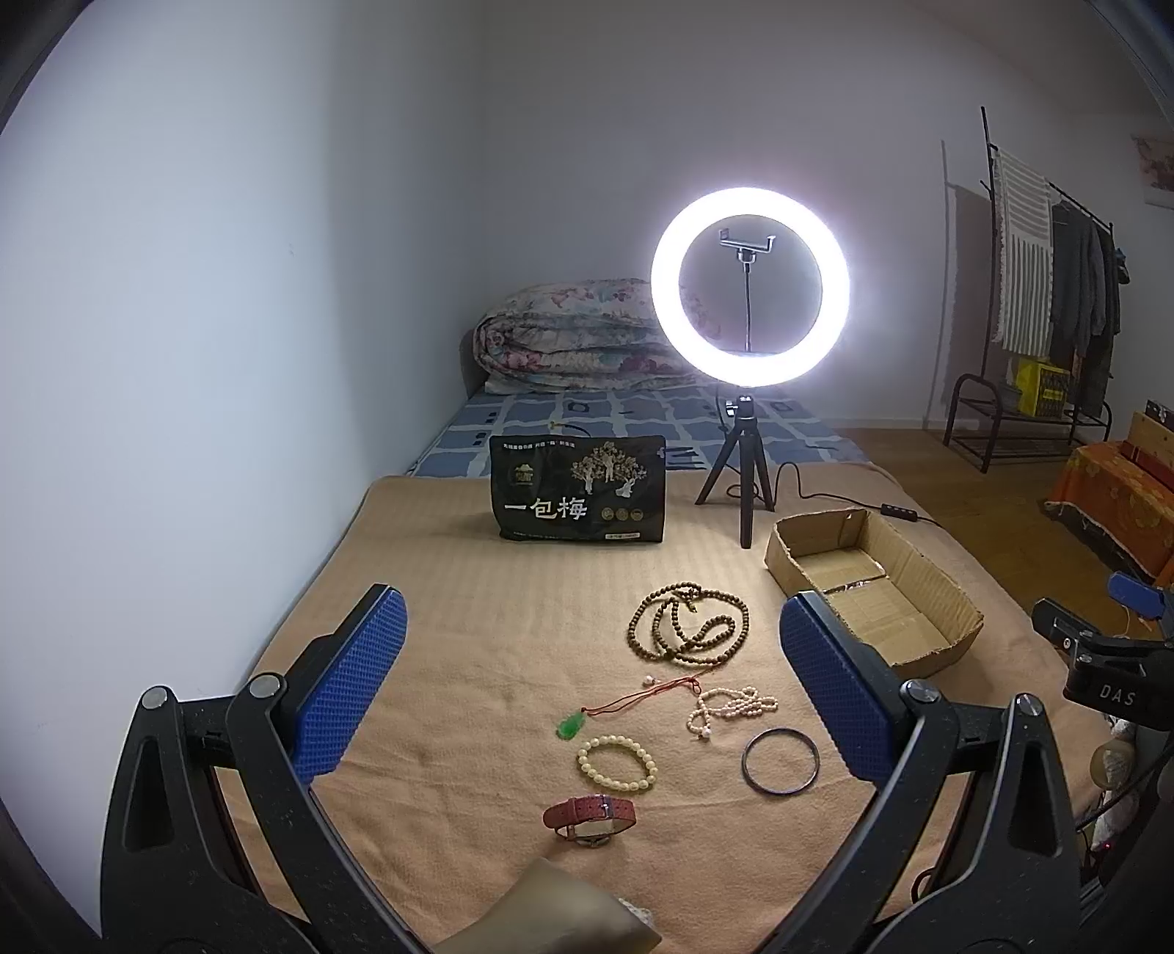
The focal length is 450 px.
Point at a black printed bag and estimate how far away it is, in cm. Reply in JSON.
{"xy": [556, 485], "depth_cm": 59.6}
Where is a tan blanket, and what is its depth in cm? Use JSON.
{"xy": [446, 780], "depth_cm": 28.8}
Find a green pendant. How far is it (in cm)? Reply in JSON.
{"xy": [572, 723], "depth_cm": 34.6}
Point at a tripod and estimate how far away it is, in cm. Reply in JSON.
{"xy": [743, 435], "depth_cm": 59.2}
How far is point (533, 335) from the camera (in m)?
1.26
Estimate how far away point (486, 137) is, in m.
1.35
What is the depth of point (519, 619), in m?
0.47
